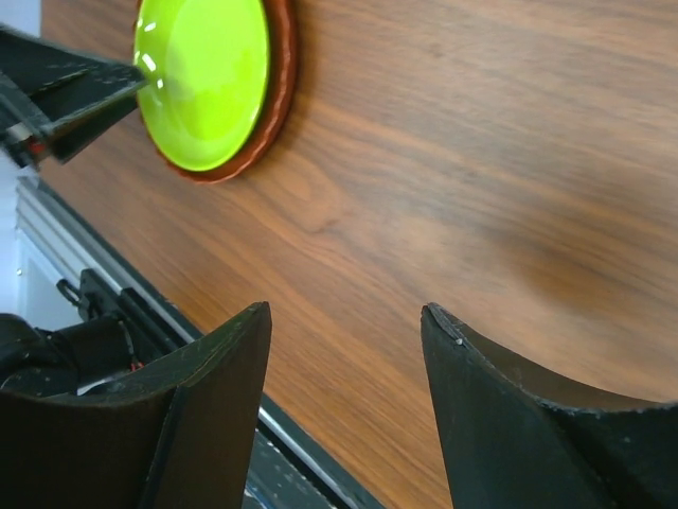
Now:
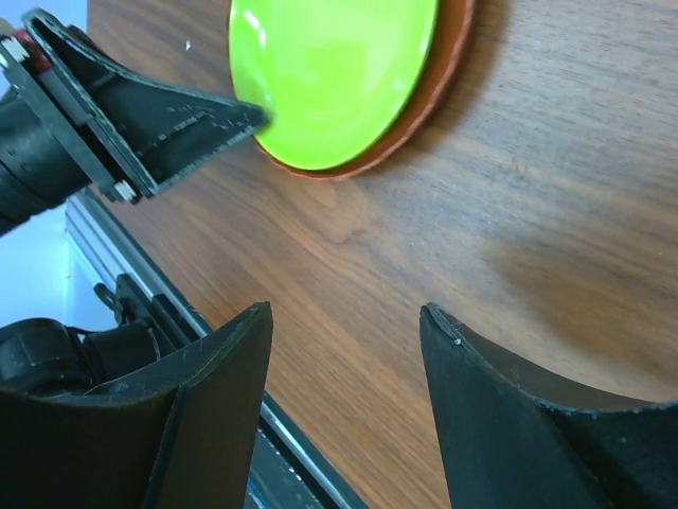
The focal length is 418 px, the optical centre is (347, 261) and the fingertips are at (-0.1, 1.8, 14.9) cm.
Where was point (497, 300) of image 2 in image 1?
[454, 277]
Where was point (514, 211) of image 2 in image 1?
[466, 202]
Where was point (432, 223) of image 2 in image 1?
[399, 213]
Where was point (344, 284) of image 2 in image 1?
[319, 269]
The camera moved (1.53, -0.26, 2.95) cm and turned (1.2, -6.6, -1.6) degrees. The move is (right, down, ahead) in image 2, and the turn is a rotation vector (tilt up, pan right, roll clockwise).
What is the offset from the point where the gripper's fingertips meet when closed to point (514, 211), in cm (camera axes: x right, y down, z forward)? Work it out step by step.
Same point in image 1: (466, 202)
Lens distortion: small
With the camera's turn undone = (466, 202) rotated by (-1.2, 6.6, 1.6) degrees = (521, 213)
Disparity in x = 521 - 514 = 7 px, too small to triangulate
Estimated depth ≈ 18.5 cm
Right of the camera = (x - centre x) · depth / focal length = (514 - 347) · 18.5 / 418 = 7.4 cm
Down from the camera = (y - centre y) · depth / focal length = (211 - 261) · 18.5 / 418 = -2.2 cm
From the fingertips = (right, down, depth) - fingertips = (7.4, -2.2, 18.5) - (-0.1, 1.8, 14.9) = (7.5, -4.0, 3.6) cm
If I closed now, would that point be between the fingertips? no
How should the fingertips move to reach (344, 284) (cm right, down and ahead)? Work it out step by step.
Same point in image 1: (319, 269)
Lens distortion: small
With the camera's turn undone = (319, 269) rotated by (-1.2, 6.6, 1.6) degrees = (367, 278)
Disparity in x = 367 - 344 = 23 px
Pixels from centre = 367 - 347 = 20 px
Depth = (focal length · move right - pixels from centre · move ahead) / disparity = (418 · 1.53 - 20 · 2.95) / 23 = (639.54 - 59) / 23 = 580.54 / 23 = 25.2 cm
Right of the camera = (x - centre x) · depth / focal length = (344 - 347) · 25.2 / 418 = -0.2 cm
Down from the camera = (y - centre y) · depth / focal length = (284 - 261) · 25.2 / 418 = 1.4 cm
From the fingertips = (right, down, depth) - fingertips = (-0.2, 1.4, 25.2) - (-0.1, 1.8, 14.9) = (-0.1, -0.4, 10.3) cm
If I closed now, would that point be between the fingertips? no
